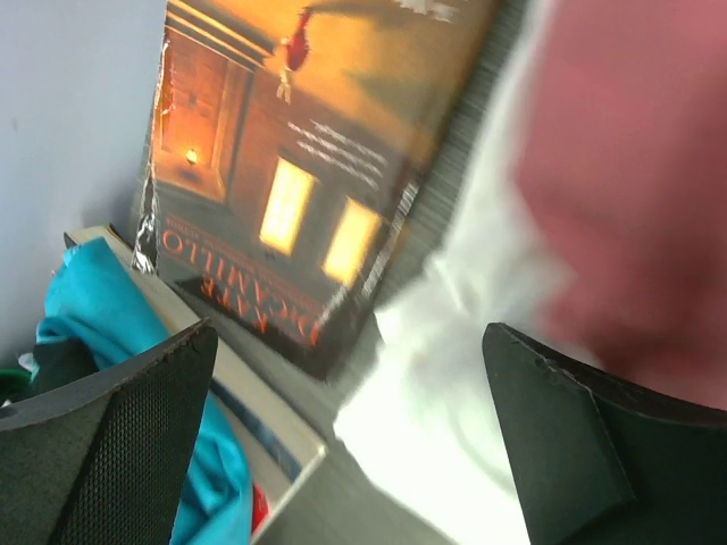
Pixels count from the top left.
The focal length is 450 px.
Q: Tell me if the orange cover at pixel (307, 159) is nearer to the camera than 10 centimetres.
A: no
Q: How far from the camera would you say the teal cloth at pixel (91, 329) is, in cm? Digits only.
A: 24.6
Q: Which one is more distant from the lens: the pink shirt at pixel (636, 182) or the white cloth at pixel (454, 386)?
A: white cloth
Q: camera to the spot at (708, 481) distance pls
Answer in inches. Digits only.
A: 2.3
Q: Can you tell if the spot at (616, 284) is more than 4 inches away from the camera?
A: yes
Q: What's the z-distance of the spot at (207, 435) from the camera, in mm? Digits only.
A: 235
